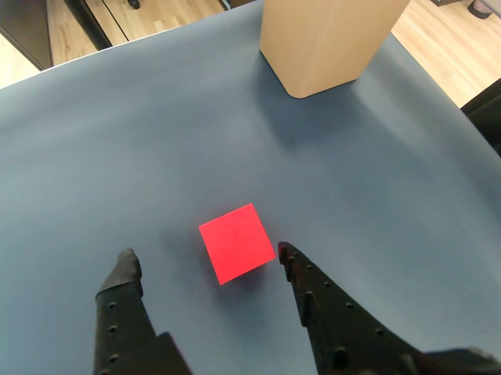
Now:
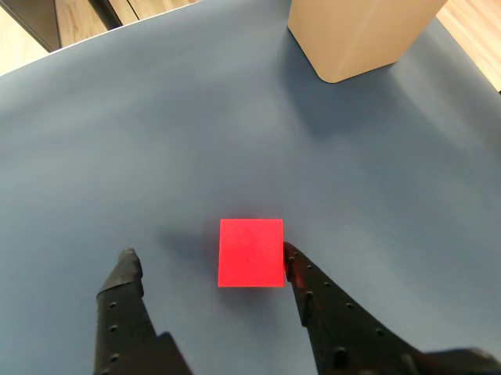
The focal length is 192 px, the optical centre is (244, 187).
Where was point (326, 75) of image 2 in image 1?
[293, 91]
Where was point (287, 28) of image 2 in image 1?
[259, 50]
